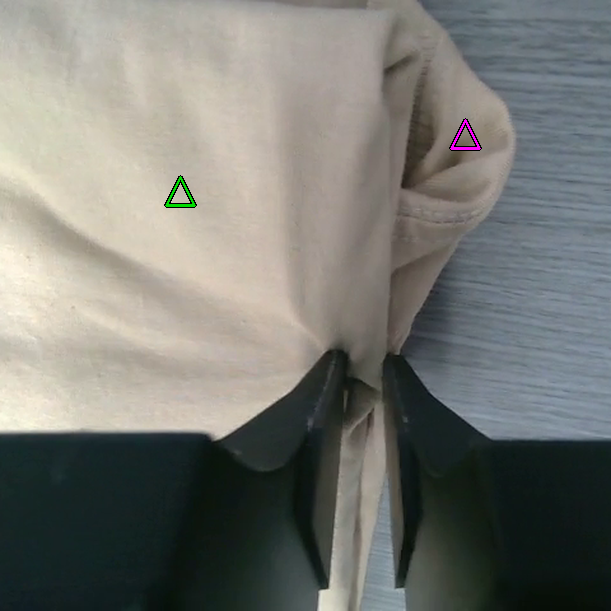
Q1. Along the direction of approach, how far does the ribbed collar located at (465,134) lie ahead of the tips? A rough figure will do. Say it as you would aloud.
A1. three centimetres

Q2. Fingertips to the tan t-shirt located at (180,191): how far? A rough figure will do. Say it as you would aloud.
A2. seven centimetres

